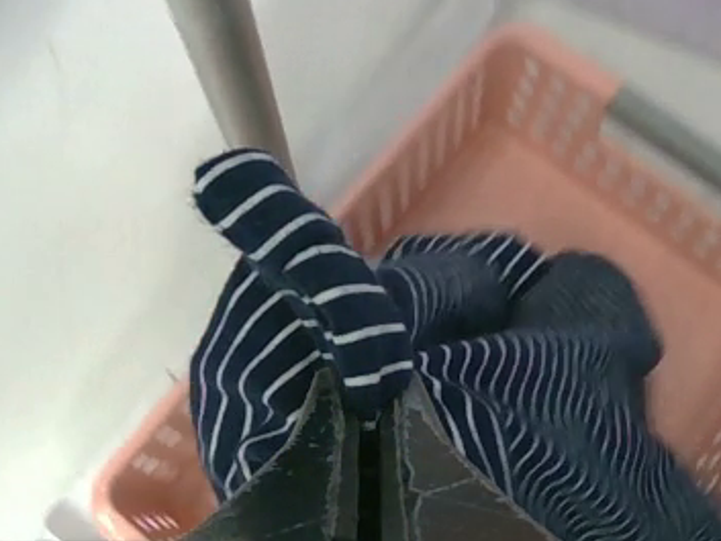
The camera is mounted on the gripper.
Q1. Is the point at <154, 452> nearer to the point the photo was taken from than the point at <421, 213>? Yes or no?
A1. Yes.

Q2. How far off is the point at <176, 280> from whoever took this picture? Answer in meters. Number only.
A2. 0.47

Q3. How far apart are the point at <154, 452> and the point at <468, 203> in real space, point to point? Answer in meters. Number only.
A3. 0.21

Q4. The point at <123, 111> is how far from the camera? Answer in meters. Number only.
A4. 0.50

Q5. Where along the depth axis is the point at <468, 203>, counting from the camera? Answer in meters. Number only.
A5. 0.48

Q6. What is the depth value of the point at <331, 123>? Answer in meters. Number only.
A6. 0.49

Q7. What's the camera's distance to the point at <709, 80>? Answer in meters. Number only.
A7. 0.50

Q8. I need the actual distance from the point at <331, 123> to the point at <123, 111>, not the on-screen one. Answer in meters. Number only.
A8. 0.12

